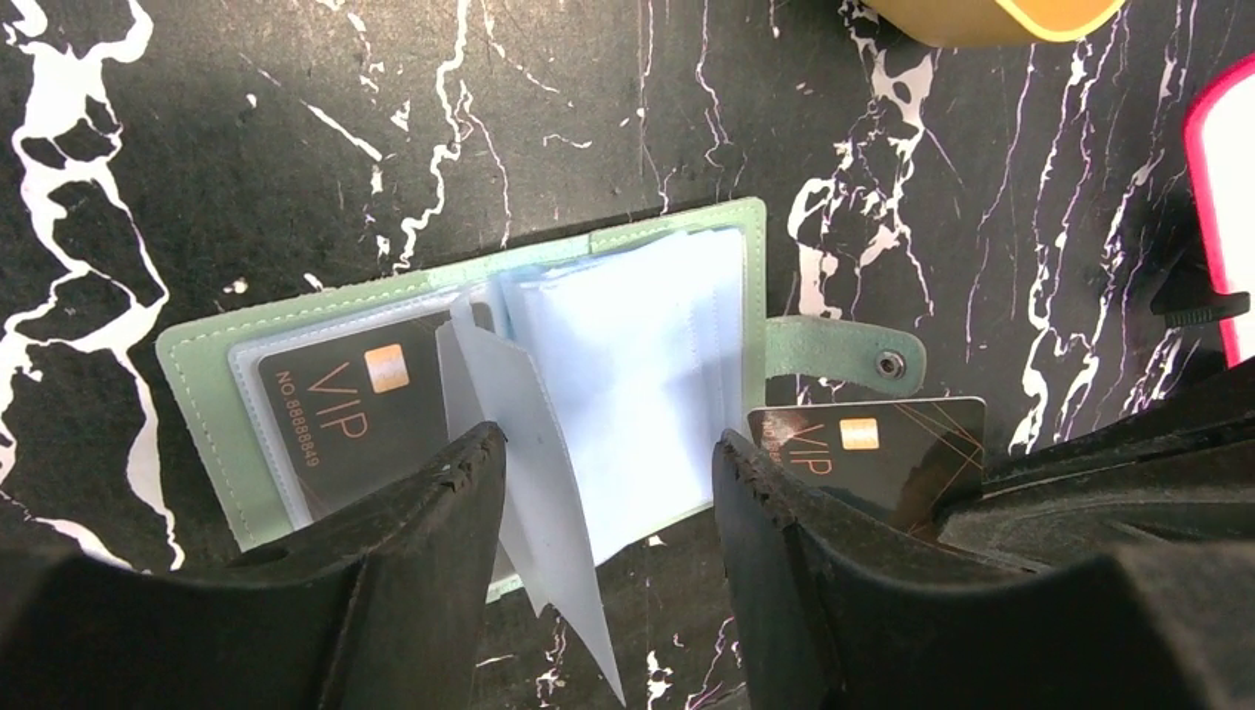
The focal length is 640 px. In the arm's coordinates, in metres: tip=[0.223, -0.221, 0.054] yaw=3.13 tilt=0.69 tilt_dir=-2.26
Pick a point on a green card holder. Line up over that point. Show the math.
Green card holder: at (860, 354)
Spot straight below the gripper: (557, 392)
Gap right in the picture ≈ 0.099 m
Gap up in the picture ≈ 0.000 m
Picture right, in the arm's axes = (cos(yaw), sin(yaw)) = (cos(3.13), sin(3.13)) = (-1.000, 0.012)
Picture up, in the arm's axes = (-sin(yaw), cos(yaw)) = (-0.012, -1.000)
Move = gap right × picture right + gap up × picture up = 0.099 × (-1.000, 0.012) + 0.000 × (-0.012, -1.000) = (-0.099, 0.001) m
Target = tip + move = (0.223, -0.221) + (-0.099, 0.001) = (0.124, -0.220) m
Distance to move = √((-0.099)² + 0.001²) = 0.099 m
Lined up before the move (within 0.02 m)? 0.099 ≥ 0.02, so no
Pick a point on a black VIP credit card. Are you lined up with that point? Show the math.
Black VIP credit card: at (354, 392)
Spot straight below the gripper: (557, 392)
Gap right in the picture ≈ -0.050 m
Gap up in the picture ≈ 0.009 m
Picture right, in the arm's axes = (cos(yaw), sin(yaw)) = (cos(3.13), sin(3.13)) = (-1.000, 0.012)
Picture up, in the arm's axes = (-sin(yaw), cos(yaw)) = (-0.012, -1.000)
Move = gap right × picture right + gap up × picture up = -0.050 × (-1.000, 0.012) + 0.009 × (-0.012, -1.000) = (0.050, -0.010) m
Target = tip + move = (0.223, -0.221) + (0.050, -0.010) = (0.273, -0.231) m
Distance to move = √(0.050² + (-0.010)²) = 0.051 m
Lined up (within 0.02 m)? 0.051 ≥ 0.02, so no
